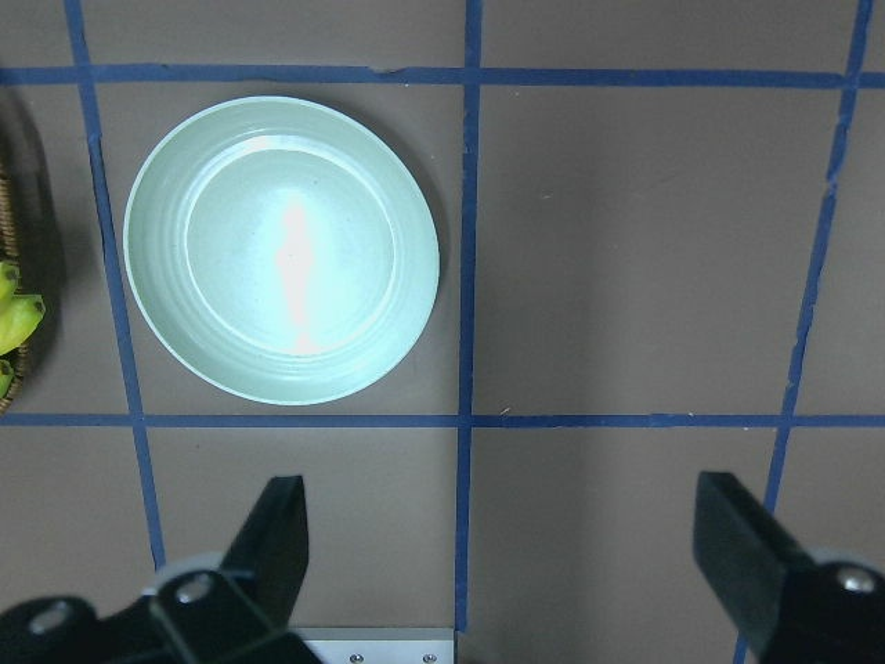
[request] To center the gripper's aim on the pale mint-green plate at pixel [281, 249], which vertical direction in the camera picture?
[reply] Up.
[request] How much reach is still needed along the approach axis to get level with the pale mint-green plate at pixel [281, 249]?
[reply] Approximately 27.7 cm.
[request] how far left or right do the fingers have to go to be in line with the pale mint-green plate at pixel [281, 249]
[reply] It comes to 13.1 cm left.
